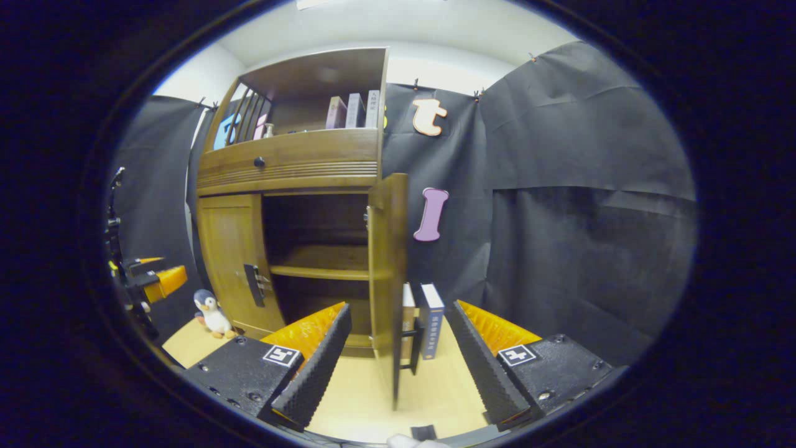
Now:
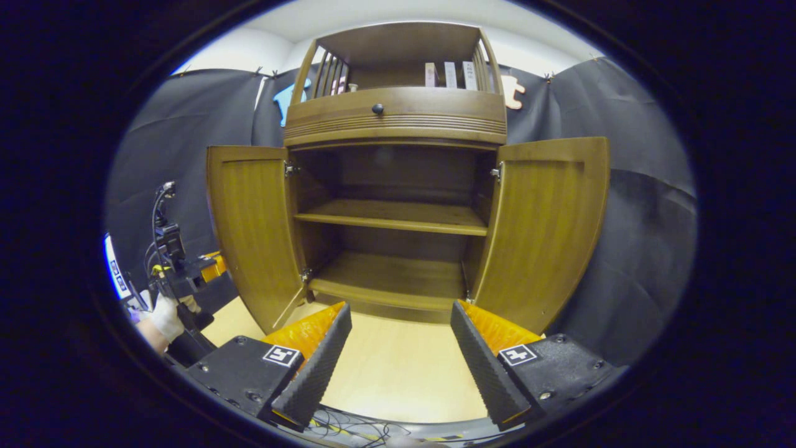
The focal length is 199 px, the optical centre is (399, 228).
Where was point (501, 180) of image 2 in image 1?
[369, 224]
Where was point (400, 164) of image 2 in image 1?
[307, 205]
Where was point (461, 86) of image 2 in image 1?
[361, 120]
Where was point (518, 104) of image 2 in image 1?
[437, 130]
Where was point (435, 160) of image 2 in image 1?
[339, 200]
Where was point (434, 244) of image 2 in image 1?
[347, 282]
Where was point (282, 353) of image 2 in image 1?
on the gripper
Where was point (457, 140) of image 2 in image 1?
[326, 187]
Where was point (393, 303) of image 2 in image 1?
hidden
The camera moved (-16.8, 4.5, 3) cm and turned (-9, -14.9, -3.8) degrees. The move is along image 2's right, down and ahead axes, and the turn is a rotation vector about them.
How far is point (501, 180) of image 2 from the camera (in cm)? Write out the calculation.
Match in image 1: (369, 224)
Lens distortion: too large to triangulate
Depth ≈ 36.8 cm
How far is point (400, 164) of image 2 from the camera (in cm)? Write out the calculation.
Match in image 1: (307, 205)
Lens distortion: too large to triangulate
Depth ≈ 76.0 cm
